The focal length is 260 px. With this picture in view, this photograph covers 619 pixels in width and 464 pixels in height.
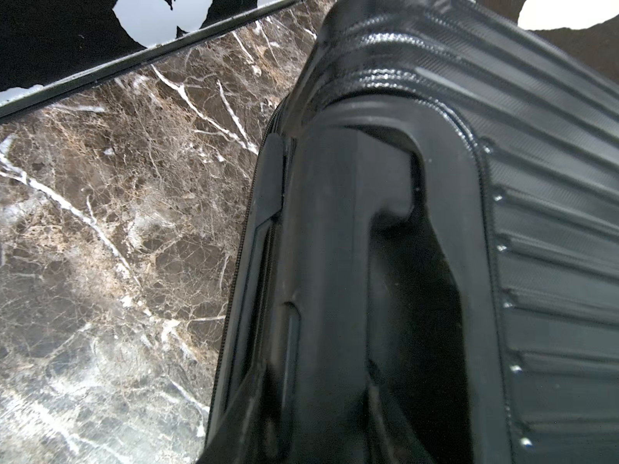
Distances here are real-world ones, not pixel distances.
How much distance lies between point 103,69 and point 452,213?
365 millimetres

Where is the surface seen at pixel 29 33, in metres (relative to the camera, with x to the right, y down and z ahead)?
(-0.274, -0.182, 0.248)

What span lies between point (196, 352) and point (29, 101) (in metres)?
0.274

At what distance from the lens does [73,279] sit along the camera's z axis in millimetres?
224

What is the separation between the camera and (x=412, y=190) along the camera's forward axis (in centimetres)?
9.4

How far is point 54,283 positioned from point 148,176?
0.381 feet

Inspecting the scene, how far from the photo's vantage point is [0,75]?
0.254 metres

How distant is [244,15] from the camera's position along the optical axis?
375mm

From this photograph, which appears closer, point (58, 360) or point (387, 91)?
point (387, 91)

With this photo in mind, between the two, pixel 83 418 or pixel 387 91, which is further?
pixel 83 418

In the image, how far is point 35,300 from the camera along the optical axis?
8.34 inches

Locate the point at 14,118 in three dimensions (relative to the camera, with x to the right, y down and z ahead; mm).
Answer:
(-273, -98, 236)

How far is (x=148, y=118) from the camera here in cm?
28.0

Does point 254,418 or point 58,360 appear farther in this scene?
point 58,360

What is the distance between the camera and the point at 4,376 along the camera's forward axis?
196 millimetres

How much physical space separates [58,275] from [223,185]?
161mm

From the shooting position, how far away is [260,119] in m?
0.329
